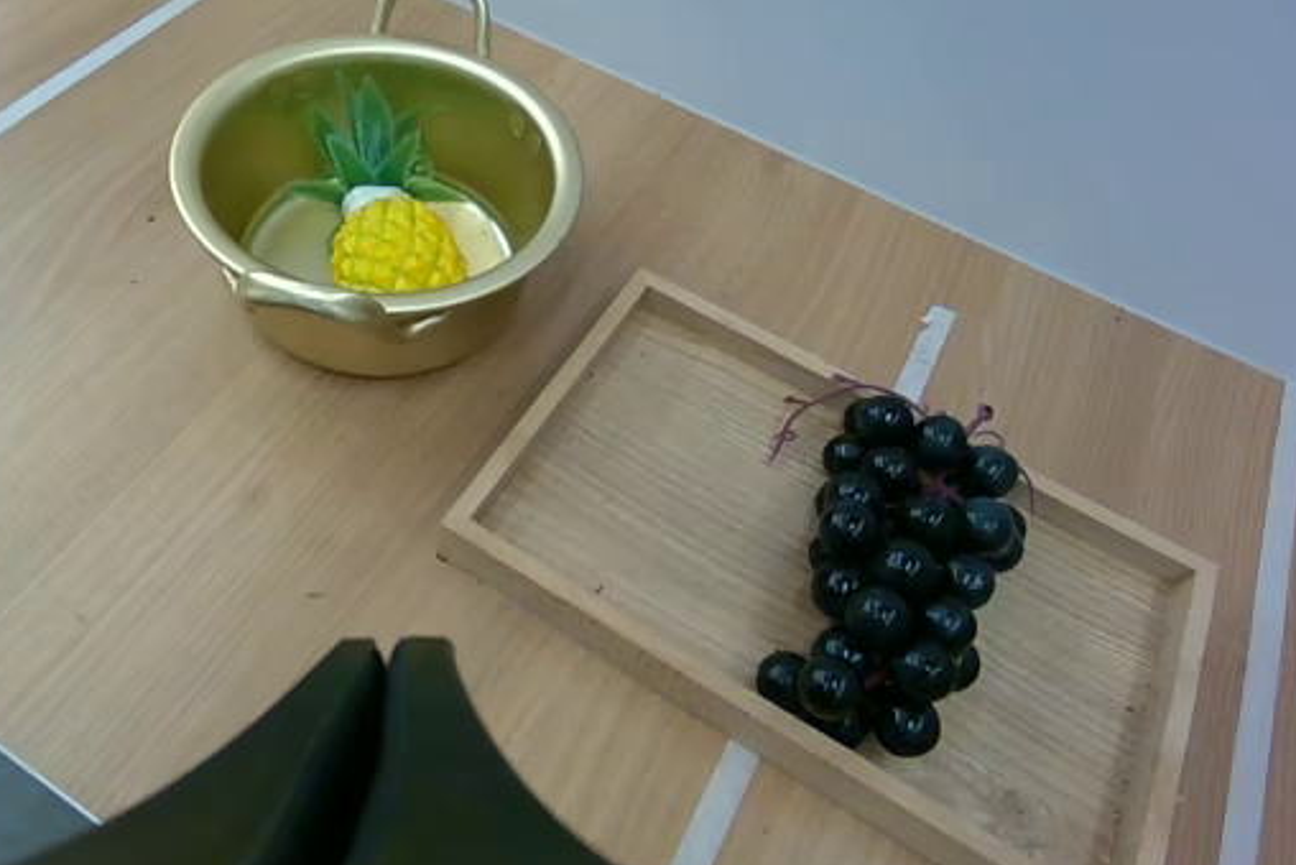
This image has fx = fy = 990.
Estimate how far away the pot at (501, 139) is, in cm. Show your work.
Physical size ≈ 16.0 cm
Opposite edges: (292, 44), (488, 343)
Apparent size = √((488 − 292)² + (343 − 44)²) = 358 px
Depth = focal length × physical size ÷ apparent size = 990 × 16.0 ÷ 358 = 44.2 cm
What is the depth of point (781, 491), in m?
0.401
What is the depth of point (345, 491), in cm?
39.2
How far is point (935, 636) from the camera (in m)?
0.326
